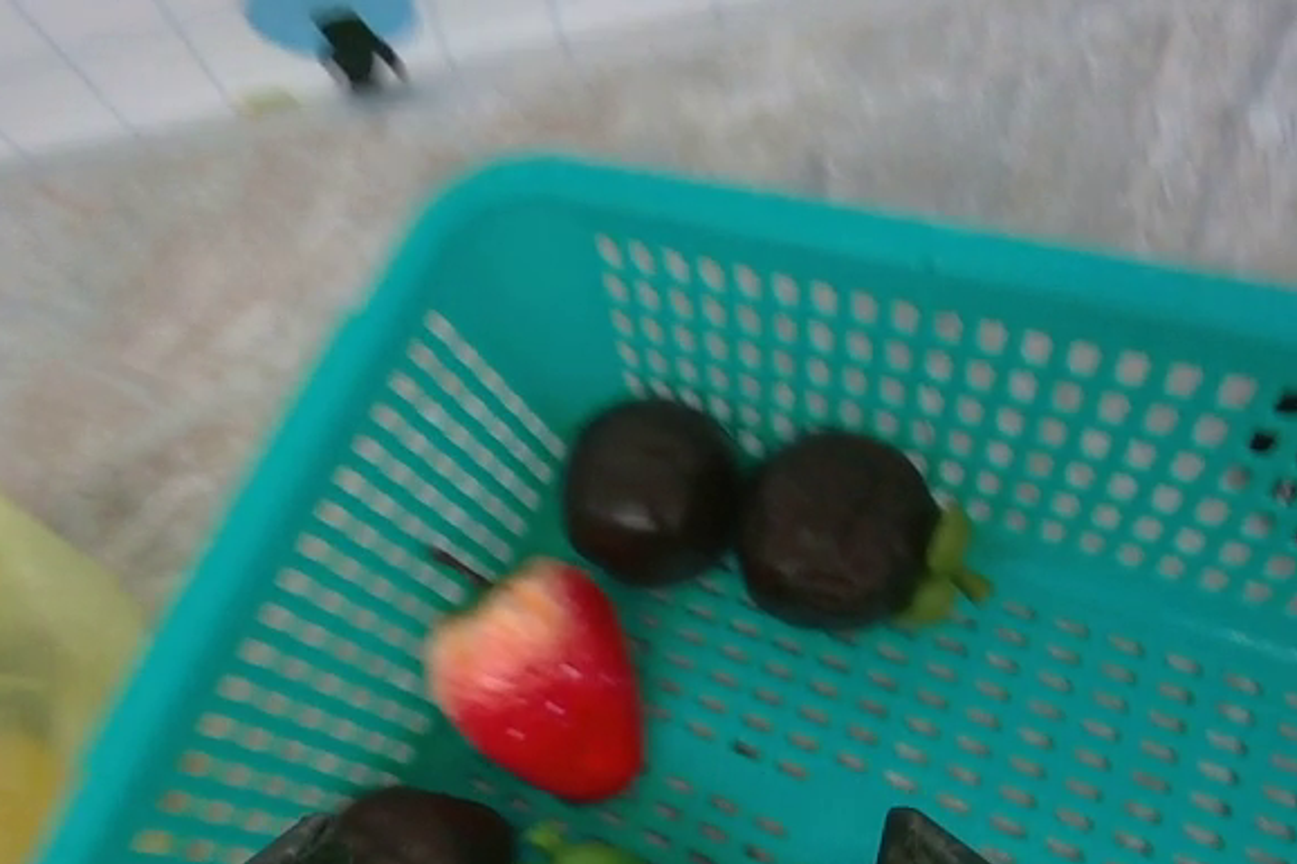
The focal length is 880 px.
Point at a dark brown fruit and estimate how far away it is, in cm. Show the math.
Location: (654, 481)
Endpoints: (651, 400), (651, 584)
Size in the image = 584 - 400 = 184 px
Physical size ≈ 5.6 cm
Distance from the camera = focal length × physical size / size in the image = 880 × 5.6 / 184 = 26.8 cm
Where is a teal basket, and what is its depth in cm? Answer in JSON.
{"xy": [1096, 723], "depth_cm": 25.0}
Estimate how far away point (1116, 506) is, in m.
0.235
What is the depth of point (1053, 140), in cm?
32.9
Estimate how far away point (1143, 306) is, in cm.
18.6
